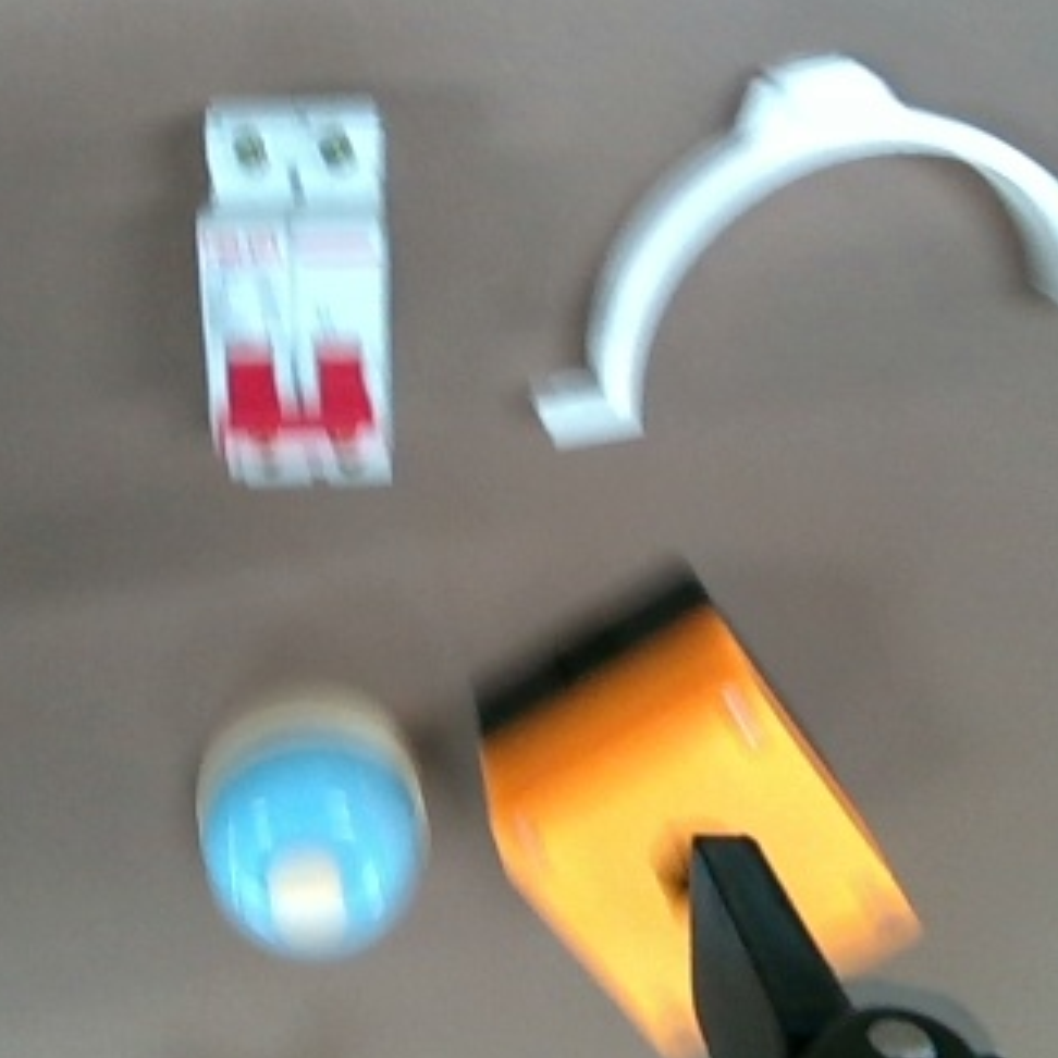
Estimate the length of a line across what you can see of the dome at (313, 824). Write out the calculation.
Real span ≈ 5.9 cm
Endpoints: (202, 849), (422, 800)
Span in pixels = √((422 - 202)² + (849 - 800)²) = 225 px
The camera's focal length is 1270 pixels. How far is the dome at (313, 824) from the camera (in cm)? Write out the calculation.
Distance = focal length · real span / span in pixels = 1270 · 5.9 / 225 = 33.3 cm
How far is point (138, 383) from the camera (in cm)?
32.0
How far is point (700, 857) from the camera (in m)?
0.143
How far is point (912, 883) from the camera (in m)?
0.382
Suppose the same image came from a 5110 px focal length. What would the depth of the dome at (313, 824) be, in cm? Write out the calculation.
Distance = focal length · real span / span in pixels = 5110 · 5.9 / 225 = 134.0 cm
